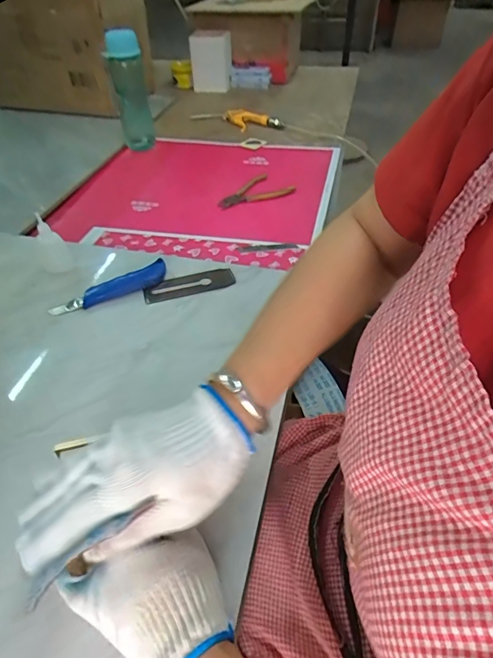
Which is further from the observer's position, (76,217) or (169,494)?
(76,217)

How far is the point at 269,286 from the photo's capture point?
24.09 inches

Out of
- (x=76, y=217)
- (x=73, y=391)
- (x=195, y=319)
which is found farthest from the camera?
(x=76, y=217)

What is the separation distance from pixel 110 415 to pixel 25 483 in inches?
3.98

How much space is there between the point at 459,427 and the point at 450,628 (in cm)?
6.7

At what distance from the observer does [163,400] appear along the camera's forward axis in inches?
19.12

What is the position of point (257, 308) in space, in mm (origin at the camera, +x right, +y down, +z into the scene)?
(16, -28, 588)

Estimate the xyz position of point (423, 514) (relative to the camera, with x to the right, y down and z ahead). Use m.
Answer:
(0.071, 0.075, 0.168)

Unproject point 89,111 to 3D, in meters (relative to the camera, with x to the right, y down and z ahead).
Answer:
(-0.457, -0.630, 1.207)

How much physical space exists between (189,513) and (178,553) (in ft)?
0.168

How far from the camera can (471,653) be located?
0.133m

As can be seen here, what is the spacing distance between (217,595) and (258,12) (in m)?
1.547

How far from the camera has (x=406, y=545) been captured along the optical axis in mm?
167

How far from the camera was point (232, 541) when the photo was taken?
35.5cm

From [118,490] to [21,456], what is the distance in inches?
8.73

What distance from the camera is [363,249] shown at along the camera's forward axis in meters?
0.344

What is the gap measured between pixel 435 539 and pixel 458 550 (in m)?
0.011

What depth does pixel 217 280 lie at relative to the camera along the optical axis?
2.022 feet

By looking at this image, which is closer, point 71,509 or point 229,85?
point 71,509

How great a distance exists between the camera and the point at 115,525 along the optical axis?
254 millimetres

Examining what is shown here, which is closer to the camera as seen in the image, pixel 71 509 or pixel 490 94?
pixel 490 94

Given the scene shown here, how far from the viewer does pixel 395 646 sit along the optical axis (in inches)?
6.32

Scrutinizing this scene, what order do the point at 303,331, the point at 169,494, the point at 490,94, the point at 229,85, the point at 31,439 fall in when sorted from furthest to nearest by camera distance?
the point at 229,85 → the point at 31,439 → the point at 303,331 → the point at 169,494 → the point at 490,94
